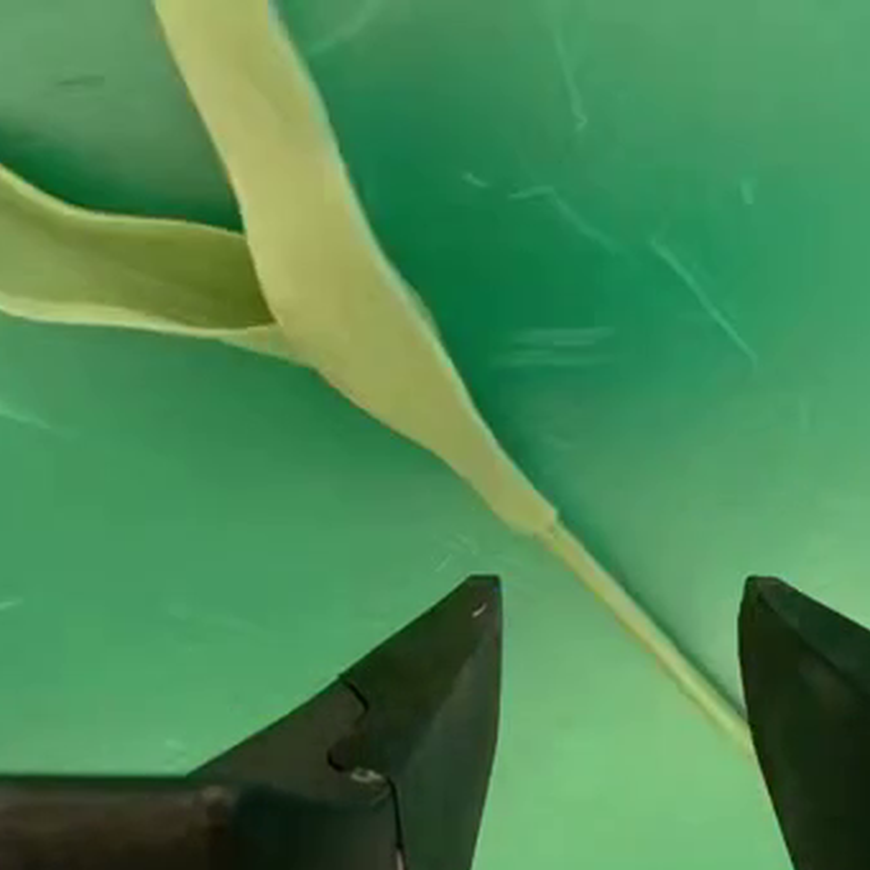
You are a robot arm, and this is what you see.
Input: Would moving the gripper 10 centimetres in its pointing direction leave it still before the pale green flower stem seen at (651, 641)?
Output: no
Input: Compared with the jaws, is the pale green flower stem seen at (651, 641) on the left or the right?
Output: Right.
